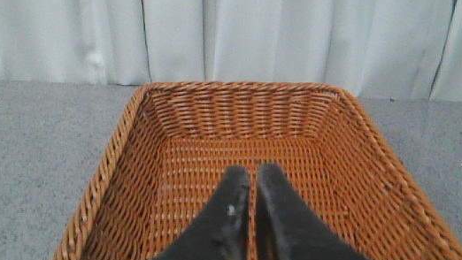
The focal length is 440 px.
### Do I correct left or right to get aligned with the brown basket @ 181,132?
left

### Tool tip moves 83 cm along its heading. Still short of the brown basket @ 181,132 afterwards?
no

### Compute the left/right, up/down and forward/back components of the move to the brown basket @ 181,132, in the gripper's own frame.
7.4 cm to the left; 14.3 cm down; 35.1 cm forward

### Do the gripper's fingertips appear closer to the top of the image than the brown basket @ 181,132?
no

